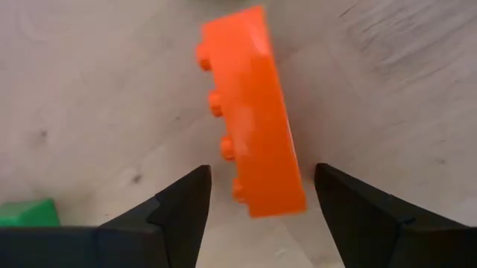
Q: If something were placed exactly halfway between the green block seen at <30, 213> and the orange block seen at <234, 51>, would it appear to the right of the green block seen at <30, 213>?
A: yes
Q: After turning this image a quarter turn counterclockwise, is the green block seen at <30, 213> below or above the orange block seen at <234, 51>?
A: below
